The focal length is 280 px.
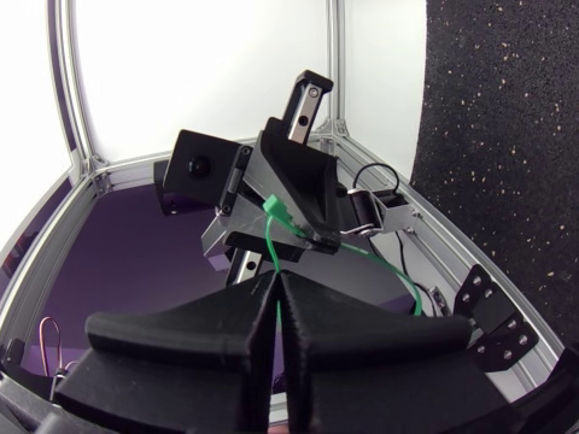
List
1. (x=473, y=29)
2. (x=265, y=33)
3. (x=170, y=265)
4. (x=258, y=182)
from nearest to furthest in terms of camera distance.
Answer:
(x=258, y=182) → (x=473, y=29) → (x=265, y=33) → (x=170, y=265)

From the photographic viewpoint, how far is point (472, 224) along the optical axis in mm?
358

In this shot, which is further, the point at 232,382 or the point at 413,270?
the point at 413,270

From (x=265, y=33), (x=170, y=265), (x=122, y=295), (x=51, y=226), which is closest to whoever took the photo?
(x=51, y=226)

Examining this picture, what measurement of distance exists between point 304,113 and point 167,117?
25.86 inches

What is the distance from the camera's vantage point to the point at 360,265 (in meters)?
1.65

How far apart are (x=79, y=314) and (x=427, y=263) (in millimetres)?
1727

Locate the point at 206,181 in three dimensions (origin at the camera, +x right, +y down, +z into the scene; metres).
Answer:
(-0.057, -0.024, 0.182)

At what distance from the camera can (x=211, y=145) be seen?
0.17 meters

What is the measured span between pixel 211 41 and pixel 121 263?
1.47 metres

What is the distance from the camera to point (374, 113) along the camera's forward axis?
60.0 cm

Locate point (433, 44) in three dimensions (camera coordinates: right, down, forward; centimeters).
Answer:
(23.7, -27.6, 33.3)

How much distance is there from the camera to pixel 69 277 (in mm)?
1341

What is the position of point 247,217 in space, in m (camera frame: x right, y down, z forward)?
(-0.021, 0.000, 0.139)

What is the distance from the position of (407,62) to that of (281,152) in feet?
1.45

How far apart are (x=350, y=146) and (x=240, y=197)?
604 mm

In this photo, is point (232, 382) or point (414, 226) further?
point (414, 226)

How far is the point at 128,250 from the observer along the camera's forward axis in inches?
62.16

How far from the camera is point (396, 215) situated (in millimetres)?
474

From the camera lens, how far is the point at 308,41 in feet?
2.13

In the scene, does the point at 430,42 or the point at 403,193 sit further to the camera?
the point at 403,193

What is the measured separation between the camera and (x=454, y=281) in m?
0.38

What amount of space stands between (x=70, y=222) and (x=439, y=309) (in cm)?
83.5
